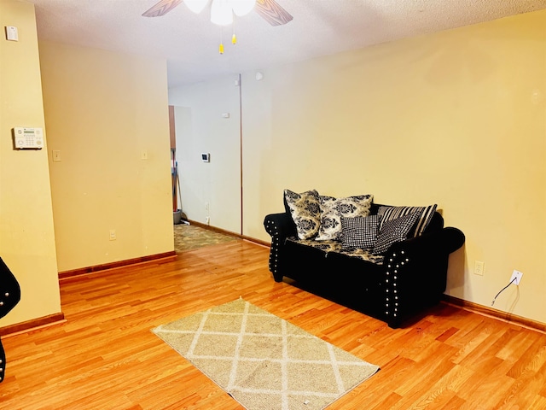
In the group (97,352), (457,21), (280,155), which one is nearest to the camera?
(97,352)

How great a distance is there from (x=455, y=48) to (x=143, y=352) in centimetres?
327

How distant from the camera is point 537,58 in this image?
8.66 feet

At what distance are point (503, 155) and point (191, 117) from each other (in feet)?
14.9

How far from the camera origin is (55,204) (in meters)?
3.70

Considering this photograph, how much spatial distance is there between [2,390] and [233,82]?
4.23 metres

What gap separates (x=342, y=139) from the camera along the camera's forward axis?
3938 mm

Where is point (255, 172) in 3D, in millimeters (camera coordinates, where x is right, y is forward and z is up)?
(-236, 5043, 442)

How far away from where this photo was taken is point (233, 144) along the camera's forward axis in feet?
17.5

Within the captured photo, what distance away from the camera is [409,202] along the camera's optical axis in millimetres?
3422

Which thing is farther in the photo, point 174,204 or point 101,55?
point 174,204

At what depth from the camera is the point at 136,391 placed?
6.70 ft

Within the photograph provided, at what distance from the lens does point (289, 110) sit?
4.48 metres

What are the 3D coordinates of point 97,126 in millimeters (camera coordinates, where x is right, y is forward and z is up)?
(-1822, 3891, 811)

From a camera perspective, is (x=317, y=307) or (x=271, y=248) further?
(x=271, y=248)

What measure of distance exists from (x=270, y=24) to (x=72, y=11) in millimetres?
1447

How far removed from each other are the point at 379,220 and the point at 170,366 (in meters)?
2.04

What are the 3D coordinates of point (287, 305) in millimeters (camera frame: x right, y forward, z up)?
(127, 3195, -856)

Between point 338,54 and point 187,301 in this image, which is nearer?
point 187,301

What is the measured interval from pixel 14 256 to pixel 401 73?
11.3ft

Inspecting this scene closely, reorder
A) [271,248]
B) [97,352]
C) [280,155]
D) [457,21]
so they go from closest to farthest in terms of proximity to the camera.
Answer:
1. [97,352]
2. [457,21]
3. [271,248]
4. [280,155]

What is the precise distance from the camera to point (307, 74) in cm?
421

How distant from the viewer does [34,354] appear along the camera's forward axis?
239 cm
